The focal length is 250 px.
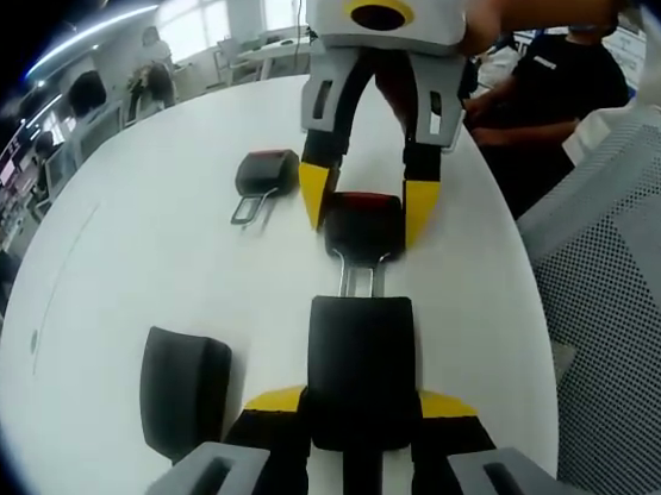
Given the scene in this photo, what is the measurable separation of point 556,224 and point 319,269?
0.195 metres

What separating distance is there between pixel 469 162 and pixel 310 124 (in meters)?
0.188

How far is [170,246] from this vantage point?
0.192m

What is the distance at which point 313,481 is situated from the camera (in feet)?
0.285

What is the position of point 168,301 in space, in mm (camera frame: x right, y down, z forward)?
(-123, 37, 159)

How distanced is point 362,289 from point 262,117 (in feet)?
1.043

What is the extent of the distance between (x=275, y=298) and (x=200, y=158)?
9.31 inches

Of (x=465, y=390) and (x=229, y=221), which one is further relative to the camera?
(x=229, y=221)

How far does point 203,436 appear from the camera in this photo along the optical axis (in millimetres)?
88

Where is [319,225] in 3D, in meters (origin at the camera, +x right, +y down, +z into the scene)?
(-0.008, -0.016, 0.181)

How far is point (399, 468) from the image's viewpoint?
88 mm

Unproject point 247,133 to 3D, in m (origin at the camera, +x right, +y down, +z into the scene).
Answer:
(-0.116, -0.156, 0.307)

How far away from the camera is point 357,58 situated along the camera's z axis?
125 mm

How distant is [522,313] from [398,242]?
0.334ft

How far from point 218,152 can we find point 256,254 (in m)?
0.187

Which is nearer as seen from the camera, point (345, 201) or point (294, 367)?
point (294, 367)

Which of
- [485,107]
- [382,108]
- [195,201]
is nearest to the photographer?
[195,201]

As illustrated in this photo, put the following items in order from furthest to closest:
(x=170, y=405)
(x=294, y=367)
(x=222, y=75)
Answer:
(x=222, y=75) → (x=294, y=367) → (x=170, y=405)

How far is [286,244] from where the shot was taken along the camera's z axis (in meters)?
0.181

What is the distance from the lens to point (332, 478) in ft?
0.287

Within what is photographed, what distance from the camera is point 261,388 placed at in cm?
12.0

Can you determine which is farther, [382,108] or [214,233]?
[382,108]

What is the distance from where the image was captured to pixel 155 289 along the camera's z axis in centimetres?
16.6
